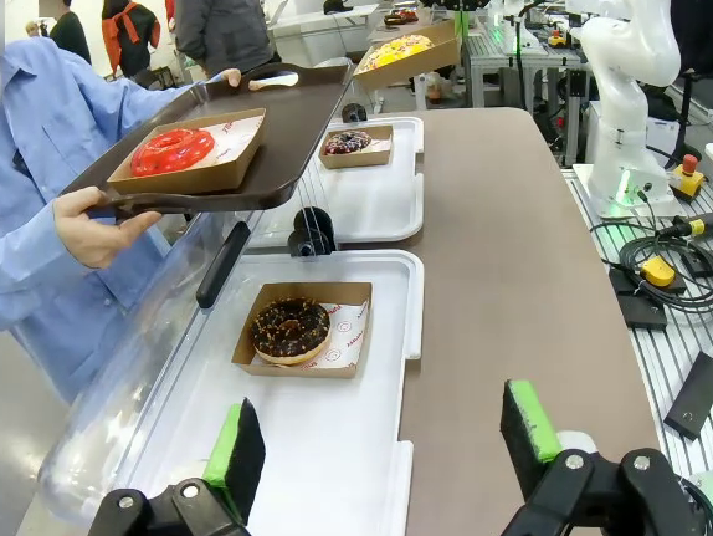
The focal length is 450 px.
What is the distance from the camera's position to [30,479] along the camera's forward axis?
1.313m

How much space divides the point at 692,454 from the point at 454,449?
0.374 metres

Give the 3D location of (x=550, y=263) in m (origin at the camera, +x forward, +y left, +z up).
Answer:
(0.577, -0.265, 0.007)

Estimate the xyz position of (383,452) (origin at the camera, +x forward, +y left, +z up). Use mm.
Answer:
(398, -26, -172)

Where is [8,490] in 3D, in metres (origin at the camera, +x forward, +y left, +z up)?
(1.270, 1.407, -0.908)

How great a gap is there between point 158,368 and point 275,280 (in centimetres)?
29.6

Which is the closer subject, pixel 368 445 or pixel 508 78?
pixel 368 445

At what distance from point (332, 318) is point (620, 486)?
1.515ft

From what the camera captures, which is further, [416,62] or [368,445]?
[416,62]

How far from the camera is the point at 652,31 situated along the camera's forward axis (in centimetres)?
59.2

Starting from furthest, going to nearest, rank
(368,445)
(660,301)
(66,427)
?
(660,301) → (368,445) → (66,427)

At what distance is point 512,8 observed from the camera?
1991mm

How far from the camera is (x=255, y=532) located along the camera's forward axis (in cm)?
34.7

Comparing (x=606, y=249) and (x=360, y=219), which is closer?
(x=360, y=219)

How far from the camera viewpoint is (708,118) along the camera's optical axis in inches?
112.48

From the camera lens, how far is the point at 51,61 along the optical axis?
0.533 metres

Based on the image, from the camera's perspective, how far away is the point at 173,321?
0.339m

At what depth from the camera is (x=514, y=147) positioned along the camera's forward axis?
849 millimetres

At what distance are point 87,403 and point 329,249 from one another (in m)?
0.382

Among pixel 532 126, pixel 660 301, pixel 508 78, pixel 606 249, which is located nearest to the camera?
pixel 660 301

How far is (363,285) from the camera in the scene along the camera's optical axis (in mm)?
544

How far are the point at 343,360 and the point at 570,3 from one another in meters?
2.499

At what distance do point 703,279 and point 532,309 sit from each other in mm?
476
